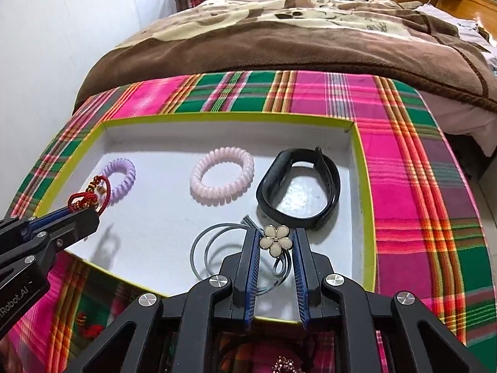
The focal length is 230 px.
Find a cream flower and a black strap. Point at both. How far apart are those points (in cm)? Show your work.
Cream flower: at (276, 240), depth ≈ 11.9 cm
Black strap: at (270, 185), depth ≈ 15.9 cm
Offset across the image ≈ 2.8 cm
Depth offset = 15.9 − 11.9 = 4.0 cm
Straight-line distance = √(offset across the image² + depth offset²) = √(2.8² + 4.0²) = 4.9 cm
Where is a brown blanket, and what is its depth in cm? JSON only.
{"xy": [379, 37], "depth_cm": 63.5}
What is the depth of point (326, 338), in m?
0.107
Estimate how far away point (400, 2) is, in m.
1.341
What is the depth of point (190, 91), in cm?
29.8
